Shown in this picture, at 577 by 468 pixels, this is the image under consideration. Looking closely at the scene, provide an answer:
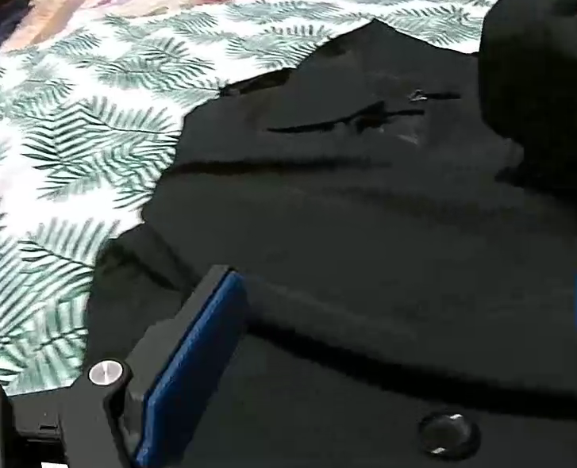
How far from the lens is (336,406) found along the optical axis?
0.199 meters

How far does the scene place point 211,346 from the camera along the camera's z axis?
0.102m

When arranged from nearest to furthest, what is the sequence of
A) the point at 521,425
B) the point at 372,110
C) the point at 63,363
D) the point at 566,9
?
the point at 521,425 < the point at 566,9 < the point at 63,363 < the point at 372,110

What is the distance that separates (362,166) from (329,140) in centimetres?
4.6

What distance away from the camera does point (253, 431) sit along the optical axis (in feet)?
0.636

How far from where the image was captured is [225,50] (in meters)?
0.601

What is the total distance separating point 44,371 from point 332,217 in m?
0.195

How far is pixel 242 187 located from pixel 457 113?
19.7 centimetres

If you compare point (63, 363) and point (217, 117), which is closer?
point (63, 363)

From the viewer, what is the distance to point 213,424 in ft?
0.650

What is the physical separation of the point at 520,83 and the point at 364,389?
0.174m

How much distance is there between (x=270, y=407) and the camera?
7.98 inches

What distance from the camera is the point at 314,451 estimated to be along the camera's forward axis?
0.601ft

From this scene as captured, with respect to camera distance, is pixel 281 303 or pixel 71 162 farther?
pixel 71 162

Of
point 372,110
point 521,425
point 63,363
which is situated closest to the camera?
point 521,425

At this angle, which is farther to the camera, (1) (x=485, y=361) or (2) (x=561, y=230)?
(2) (x=561, y=230)

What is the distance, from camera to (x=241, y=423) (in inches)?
7.78

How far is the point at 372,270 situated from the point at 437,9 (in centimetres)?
55.4

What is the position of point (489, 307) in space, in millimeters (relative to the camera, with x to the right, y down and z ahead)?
(96, 38, 226)

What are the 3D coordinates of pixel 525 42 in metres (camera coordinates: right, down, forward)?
(0.117, -0.096, 0.213)

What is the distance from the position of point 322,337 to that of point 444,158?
0.190 meters

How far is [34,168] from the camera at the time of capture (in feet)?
1.338

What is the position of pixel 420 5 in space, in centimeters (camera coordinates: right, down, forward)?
(19.4, -35.1, 67.8)
